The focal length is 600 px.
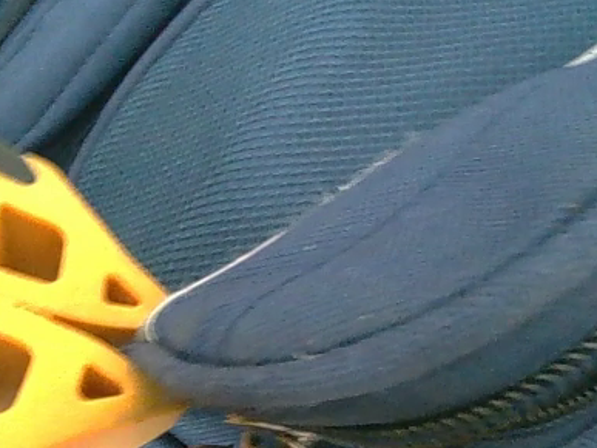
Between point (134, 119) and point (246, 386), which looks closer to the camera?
point (246, 386)

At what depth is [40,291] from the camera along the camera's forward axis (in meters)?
0.078

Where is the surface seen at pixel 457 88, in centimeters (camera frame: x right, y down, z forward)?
(3.1, -2.6, 11.8)

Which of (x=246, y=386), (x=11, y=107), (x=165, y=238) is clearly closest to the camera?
(x=246, y=386)

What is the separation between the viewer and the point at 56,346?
7.5 cm

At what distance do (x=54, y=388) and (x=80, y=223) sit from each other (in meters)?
0.024

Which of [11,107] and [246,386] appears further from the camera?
[11,107]

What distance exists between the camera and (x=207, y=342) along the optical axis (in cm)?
7.8

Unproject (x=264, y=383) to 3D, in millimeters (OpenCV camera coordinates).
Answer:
(-4, 19, 72)

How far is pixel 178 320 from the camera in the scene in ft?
0.267

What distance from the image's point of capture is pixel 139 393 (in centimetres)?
8.0

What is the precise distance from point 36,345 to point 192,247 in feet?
0.162

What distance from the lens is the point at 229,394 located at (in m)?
0.074

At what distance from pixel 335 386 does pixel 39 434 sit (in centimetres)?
3.5

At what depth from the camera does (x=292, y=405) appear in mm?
72

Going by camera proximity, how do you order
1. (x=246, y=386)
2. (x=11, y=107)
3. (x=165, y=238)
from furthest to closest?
(x=11, y=107), (x=165, y=238), (x=246, y=386)

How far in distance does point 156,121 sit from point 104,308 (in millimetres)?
64

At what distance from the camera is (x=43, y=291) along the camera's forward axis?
7.8cm

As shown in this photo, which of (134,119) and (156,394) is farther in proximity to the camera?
(134,119)

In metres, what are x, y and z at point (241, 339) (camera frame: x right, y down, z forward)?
(-0.007, 0.014, 0.075)

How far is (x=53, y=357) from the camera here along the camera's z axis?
75 millimetres
